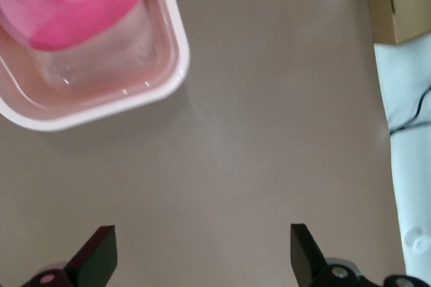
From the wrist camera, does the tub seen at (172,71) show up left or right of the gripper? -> Left.
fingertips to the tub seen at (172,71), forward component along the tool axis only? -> Around 9.3in.
